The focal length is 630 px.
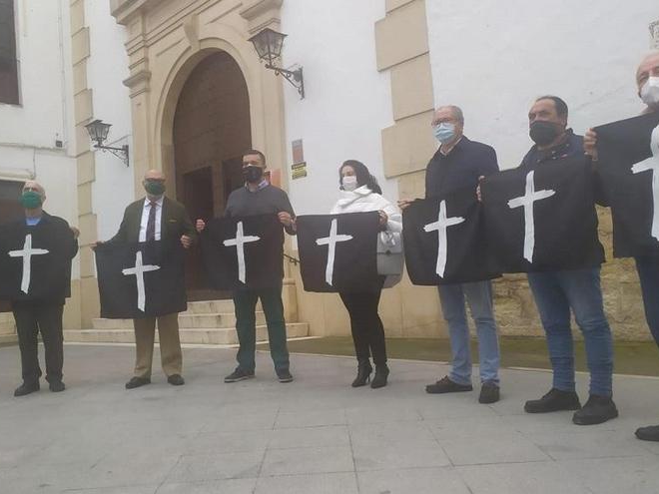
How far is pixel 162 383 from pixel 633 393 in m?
3.56

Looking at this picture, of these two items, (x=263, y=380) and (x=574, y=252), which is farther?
(x=263, y=380)

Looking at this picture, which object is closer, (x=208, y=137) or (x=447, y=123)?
(x=447, y=123)

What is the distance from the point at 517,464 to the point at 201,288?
827cm

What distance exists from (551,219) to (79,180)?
1112 centimetres

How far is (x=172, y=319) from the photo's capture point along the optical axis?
5366 millimetres

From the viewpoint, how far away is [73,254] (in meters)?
5.34

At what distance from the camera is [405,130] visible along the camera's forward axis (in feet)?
24.6

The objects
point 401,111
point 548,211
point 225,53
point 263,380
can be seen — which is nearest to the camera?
point 548,211

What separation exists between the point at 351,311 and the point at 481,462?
201cm

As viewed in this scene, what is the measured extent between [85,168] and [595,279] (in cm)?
1116

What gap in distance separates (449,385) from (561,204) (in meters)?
1.47

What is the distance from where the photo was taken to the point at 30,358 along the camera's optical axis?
5198 mm

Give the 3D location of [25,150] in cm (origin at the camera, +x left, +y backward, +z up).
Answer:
(602, -1218, 192)

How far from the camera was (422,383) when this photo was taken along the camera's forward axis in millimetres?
4593

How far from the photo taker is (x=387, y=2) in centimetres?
766

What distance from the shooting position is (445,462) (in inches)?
110

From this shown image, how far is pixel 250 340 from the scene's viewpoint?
16.9ft

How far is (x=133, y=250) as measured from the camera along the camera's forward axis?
17.6 ft

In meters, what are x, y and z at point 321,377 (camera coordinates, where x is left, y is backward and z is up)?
(0.07, -5.08, -1.05)

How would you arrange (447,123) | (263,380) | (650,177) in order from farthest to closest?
(263,380), (447,123), (650,177)

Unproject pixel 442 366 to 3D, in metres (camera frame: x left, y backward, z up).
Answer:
(-0.93, -5.26, -0.99)
